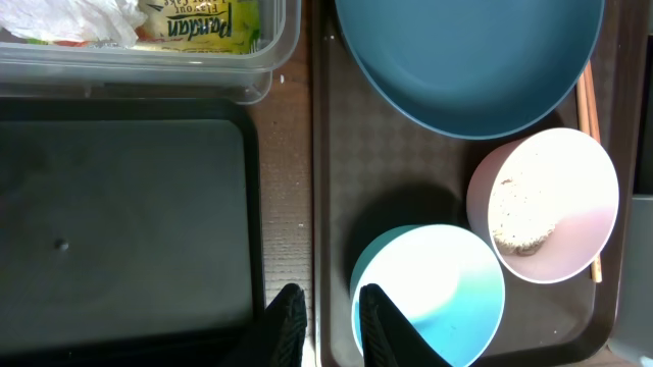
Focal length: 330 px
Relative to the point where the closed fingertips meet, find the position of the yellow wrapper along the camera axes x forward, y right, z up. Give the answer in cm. (11.7, -8.2, 13.8)
